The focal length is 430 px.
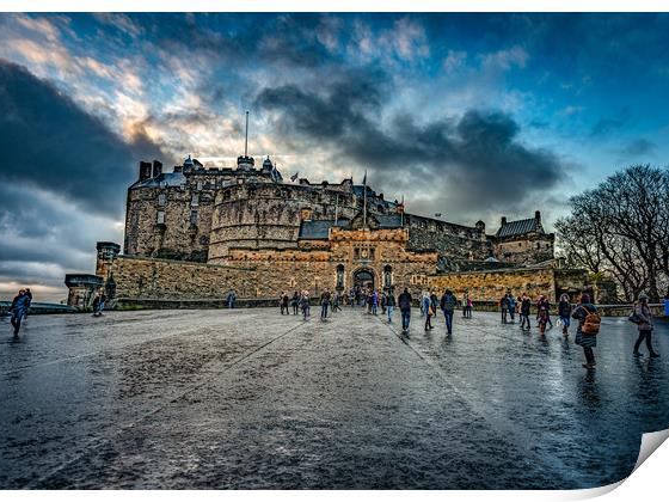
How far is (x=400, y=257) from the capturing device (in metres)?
34.9

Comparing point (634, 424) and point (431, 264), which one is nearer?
point (634, 424)

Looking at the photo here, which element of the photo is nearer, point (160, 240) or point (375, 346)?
point (375, 346)

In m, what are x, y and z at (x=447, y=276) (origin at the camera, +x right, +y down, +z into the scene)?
(8.47, 1.92, 31.95)

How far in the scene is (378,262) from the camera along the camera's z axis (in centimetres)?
3502

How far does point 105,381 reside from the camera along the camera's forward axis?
4.30m

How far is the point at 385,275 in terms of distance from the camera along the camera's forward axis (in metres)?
34.9

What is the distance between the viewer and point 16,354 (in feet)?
19.7

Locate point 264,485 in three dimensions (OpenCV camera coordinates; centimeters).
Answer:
(-35, 119, 217)

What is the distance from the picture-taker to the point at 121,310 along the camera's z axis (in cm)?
2010

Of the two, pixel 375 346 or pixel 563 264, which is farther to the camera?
pixel 563 264

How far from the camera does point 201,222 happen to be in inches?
1969

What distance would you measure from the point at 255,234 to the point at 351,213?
1131 centimetres

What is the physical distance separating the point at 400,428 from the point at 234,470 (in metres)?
1.16

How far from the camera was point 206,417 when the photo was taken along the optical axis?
10.2 feet

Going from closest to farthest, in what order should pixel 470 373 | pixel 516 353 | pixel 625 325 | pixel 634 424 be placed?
pixel 634 424, pixel 470 373, pixel 516 353, pixel 625 325

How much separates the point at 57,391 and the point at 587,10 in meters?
6.05

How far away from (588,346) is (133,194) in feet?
176

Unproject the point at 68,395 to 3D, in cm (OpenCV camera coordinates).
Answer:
(-230, 125, 373)

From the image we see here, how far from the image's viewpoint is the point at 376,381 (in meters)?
4.42

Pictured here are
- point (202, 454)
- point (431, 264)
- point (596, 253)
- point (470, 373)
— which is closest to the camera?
point (202, 454)

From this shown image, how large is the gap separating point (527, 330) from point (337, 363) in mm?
8412

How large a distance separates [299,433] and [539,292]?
83.8 feet
